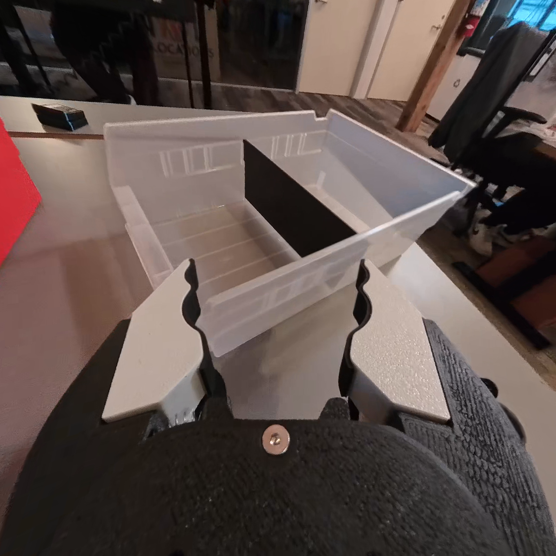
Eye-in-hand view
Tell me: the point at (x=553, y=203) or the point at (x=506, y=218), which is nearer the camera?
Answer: the point at (x=553, y=203)
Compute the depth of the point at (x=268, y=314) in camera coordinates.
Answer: around 0.180 m
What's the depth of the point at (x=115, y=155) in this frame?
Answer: around 0.216 m
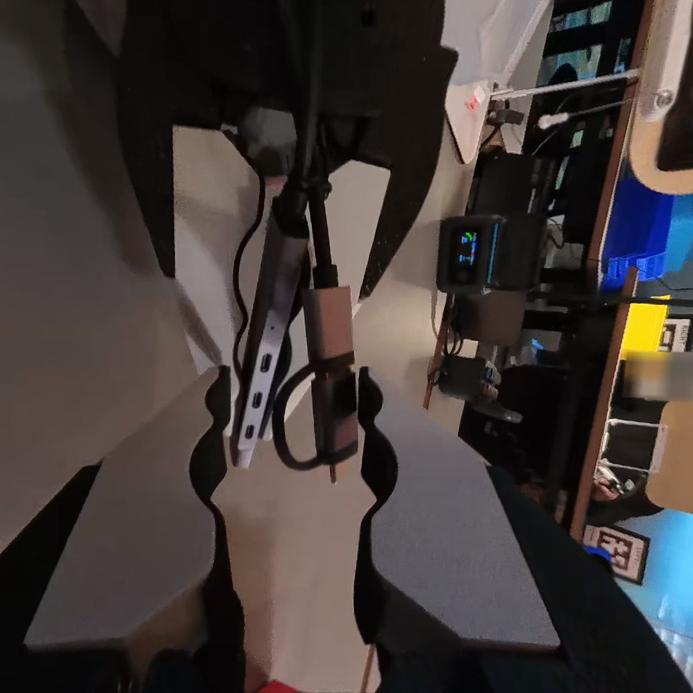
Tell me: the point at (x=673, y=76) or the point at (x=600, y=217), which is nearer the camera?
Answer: the point at (x=673, y=76)
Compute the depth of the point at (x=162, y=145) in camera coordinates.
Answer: around 0.131 m
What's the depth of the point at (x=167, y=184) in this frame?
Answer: around 0.134 m
